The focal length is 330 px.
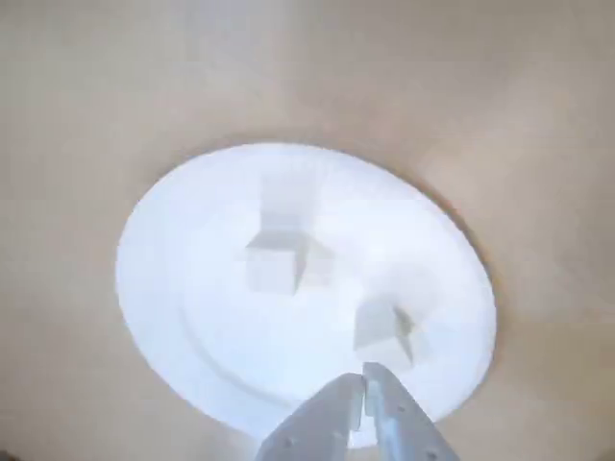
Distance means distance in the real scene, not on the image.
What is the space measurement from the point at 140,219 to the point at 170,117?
53 millimetres

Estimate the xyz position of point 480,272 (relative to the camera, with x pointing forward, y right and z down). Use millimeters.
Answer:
(146, 88, 9)

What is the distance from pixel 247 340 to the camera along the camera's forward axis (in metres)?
0.204

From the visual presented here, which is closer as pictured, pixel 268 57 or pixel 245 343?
pixel 268 57

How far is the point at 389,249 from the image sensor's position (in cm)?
15.3

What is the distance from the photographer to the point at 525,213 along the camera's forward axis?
0.142 metres

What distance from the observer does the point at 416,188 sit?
0.141 metres

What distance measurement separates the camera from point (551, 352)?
0.172m

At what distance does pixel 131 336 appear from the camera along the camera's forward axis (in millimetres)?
225

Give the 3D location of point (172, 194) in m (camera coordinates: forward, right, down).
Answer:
(0.159, -0.052, -0.028)

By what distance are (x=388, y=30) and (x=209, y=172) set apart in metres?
0.088

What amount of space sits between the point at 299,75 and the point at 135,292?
0.473 ft

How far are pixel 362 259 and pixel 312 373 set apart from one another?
8.8cm

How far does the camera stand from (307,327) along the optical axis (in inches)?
7.40

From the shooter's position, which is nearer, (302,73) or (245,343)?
(302,73)

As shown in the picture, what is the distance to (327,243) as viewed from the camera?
15.9 cm

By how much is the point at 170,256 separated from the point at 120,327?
80mm

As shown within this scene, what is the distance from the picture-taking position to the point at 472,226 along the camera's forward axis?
0.480ft

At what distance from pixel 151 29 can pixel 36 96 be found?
6.7cm

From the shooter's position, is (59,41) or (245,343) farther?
(245,343)

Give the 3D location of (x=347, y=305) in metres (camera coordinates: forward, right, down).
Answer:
(0.175, 0.035, 0.028)
